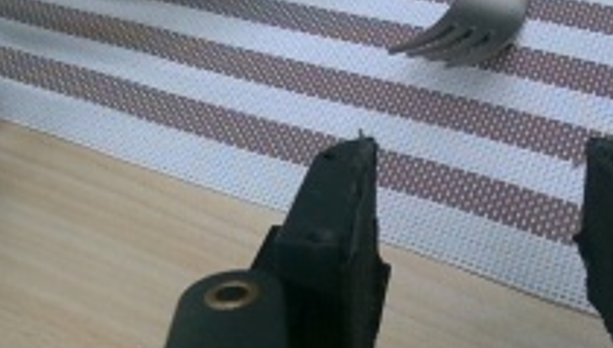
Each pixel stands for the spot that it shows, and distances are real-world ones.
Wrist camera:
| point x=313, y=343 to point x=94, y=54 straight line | 180 millimeters |
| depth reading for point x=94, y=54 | 230 millimeters |
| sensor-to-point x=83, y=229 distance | 192 millimeters |
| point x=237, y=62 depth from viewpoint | 209 millimeters |
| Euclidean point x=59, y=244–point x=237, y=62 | 73 millimeters |
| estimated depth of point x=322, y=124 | 186 millimeters |
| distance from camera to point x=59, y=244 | 192 millimeters |
